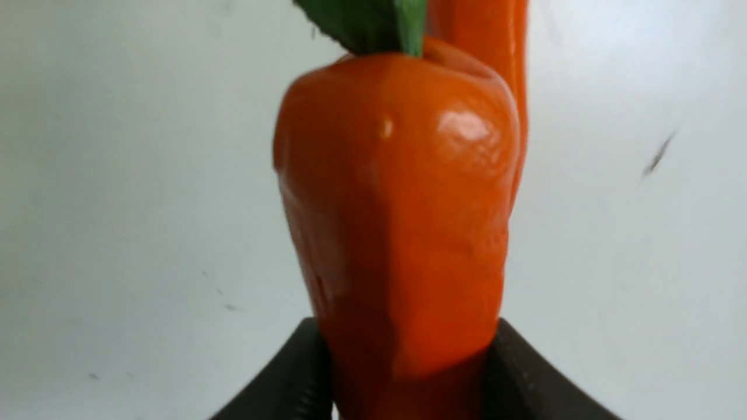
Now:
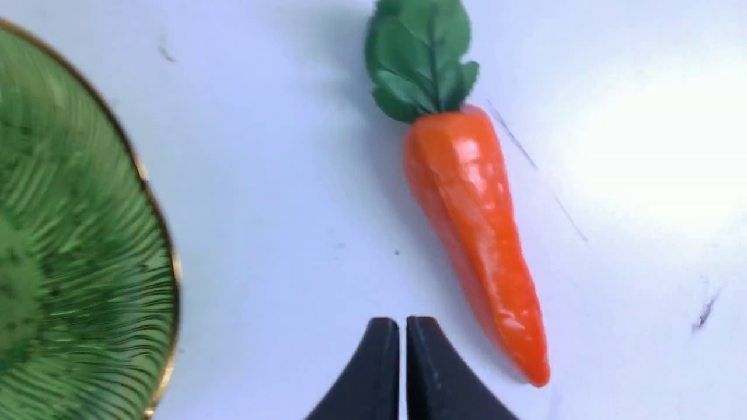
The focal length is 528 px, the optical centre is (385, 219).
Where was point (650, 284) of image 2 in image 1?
[608, 106]
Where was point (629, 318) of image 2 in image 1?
[581, 147]
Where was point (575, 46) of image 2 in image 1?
out of view
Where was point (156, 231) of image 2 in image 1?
out of view
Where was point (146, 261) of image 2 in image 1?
out of view
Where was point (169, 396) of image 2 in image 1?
out of view
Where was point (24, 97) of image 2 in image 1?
out of view
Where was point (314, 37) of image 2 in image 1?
out of view
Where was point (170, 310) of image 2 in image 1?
out of view
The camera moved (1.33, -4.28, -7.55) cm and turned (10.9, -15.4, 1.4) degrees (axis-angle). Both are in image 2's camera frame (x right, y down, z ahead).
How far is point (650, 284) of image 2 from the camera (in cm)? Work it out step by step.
Match in image 1: (608, 106)
Lens distortion: small
Without the rotation = (608, 106) rotated by (-10.9, 15.4, -1.4) degrees = (791, 190)
Disparity in x = 791 - 650 = 141 px
Pixels from centre = 791 - 385 = 406 px
Depth = (focal length * move right - pixels from centre * move ahead) / disparity = (528 * 1.33 - 406 * (-7.55)) / 141 = (702.24 - (-3065.3)) / 141 = 3767.54 / 141 = 26.7 cm
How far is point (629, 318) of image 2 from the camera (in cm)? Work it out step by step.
Match in image 1: (581, 147)
Lens distortion: small
Without the rotation = (581, 147) rotated by (-10.9, 15.4, -1.4) degrees = (762, 238)
Disparity in x = 762 - 629 = 133 px
Pixels from centre = 762 - 385 = 377 px
Depth = (focal length * move right - pixels from centre * move ahead) / disparity = (528 * 1.33 - 377 * (-7.55)) / 133 = (702.24 - (-2846.35)) / 133 = 3548.59 / 133 = 26.7 cm
